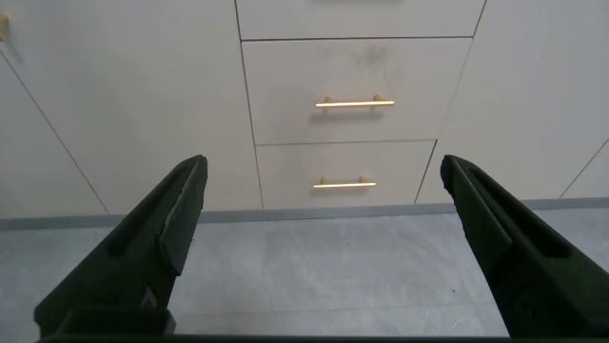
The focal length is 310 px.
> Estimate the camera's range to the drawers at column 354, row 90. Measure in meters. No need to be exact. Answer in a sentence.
Looking through the camera, the drawers at column 354, row 90 is about 0.63 meters away.
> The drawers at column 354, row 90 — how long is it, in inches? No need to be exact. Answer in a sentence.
Lengthwise, the drawers at column 354, row 90 comes in at around 17 inches.
